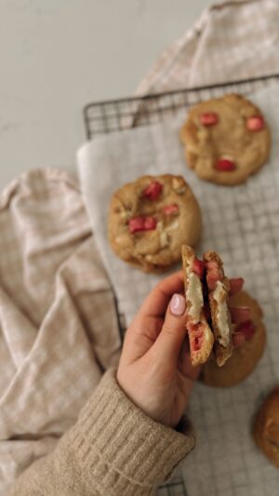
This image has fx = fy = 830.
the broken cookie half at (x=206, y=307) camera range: 0.640 m.
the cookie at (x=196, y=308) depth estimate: 0.627 m.
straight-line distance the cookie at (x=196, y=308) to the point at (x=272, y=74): 0.345 m.
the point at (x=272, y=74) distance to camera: 0.868 m.
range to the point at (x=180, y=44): 0.900 m.
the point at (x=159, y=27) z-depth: 0.918 m.
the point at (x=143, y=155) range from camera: 0.844 m.
